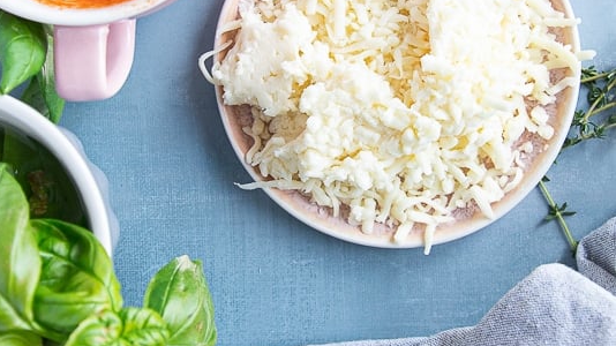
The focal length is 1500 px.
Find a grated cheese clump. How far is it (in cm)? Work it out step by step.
Location: (395, 66)
Edge pixels: (218, 52), (575, 76)
Span in pixels = √((575 − 218)² + (76 − 52)²) = 358 px
True span ≈ 14.3 cm
Depth = focal length × true span ÷ span in pixels = 1500 × 14.3 ÷ 358 = 59.9 cm
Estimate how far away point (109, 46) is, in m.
0.560
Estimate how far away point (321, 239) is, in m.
0.633
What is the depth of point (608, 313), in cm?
58.2
